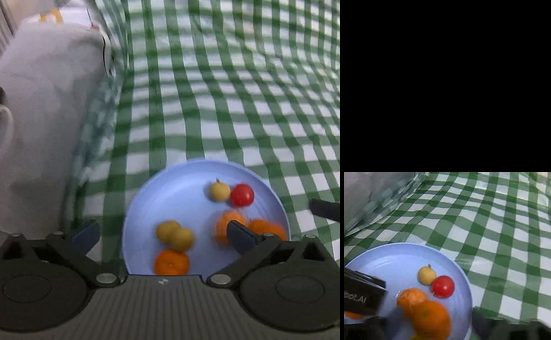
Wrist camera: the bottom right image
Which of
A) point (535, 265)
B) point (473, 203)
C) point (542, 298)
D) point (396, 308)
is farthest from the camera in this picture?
point (473, 203)

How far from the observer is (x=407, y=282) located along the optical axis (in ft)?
0.772

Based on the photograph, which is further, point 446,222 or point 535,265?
point 446,222

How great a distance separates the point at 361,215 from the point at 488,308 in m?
0.298

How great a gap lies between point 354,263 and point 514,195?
1.406ft

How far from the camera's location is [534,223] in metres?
0.359

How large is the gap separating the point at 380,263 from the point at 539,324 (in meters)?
0.232

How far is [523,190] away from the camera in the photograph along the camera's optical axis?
16.76 inches

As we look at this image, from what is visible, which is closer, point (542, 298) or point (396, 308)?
point (396, 308)

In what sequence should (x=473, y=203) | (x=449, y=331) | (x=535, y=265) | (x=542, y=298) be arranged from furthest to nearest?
(x=473, y=203) → (x=535, y=265) → (x=542, y=298) → (x=449, y=331)

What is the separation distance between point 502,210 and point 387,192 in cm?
27.8

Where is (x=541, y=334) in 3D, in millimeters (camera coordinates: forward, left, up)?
(74, -52, -41)

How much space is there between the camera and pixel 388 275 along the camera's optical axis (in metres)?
0.240

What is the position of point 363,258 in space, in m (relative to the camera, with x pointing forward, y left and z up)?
(0.239, 0.130, -0.003)

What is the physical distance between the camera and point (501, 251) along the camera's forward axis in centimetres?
29.9

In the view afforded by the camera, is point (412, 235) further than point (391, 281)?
Yes

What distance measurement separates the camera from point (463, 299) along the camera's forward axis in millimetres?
211

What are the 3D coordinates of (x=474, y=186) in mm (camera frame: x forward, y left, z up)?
(458, -78, 202)

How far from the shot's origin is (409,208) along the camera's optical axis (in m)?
0.373

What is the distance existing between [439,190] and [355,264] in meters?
0.304

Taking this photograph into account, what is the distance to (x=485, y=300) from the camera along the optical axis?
0.755ft

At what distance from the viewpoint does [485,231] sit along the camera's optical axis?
0.332 metres

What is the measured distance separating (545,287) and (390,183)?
15.70 inches
